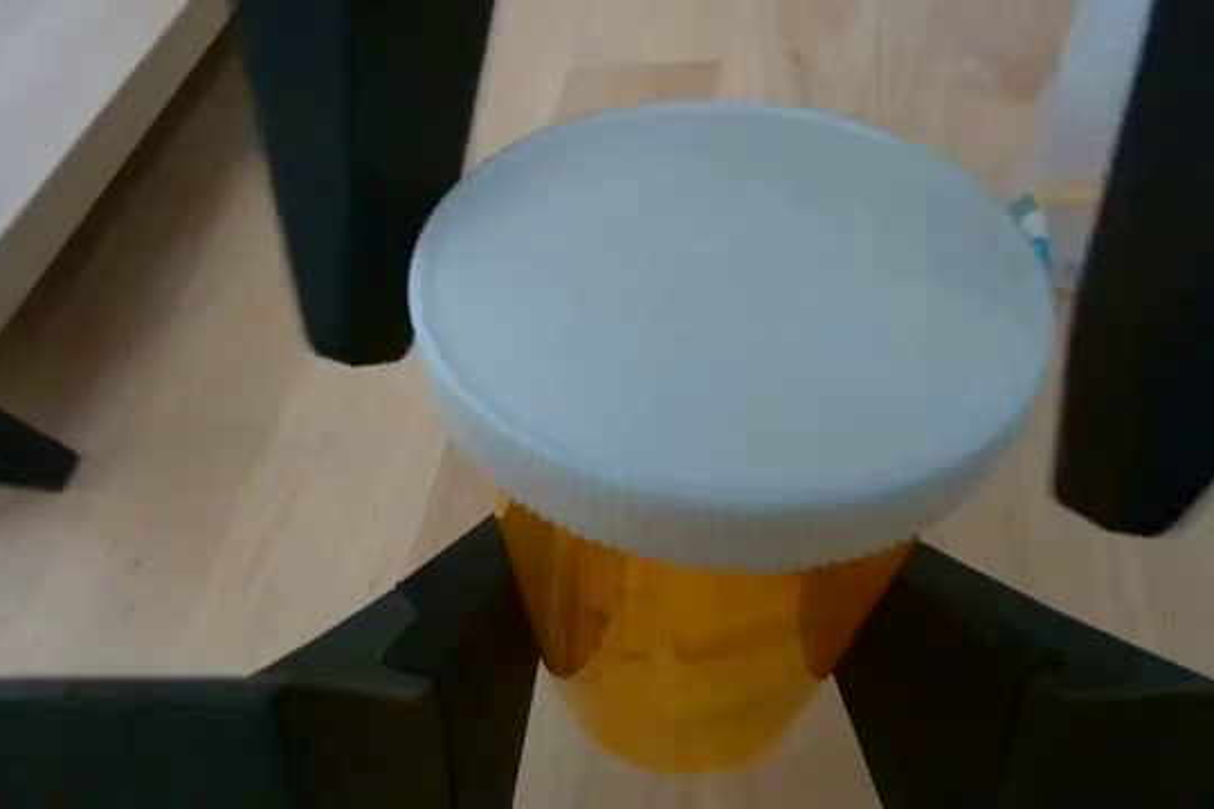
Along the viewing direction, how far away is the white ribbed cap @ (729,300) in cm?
about 4.8 centimetres

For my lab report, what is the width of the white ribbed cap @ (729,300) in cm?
about 4.0 centimetres

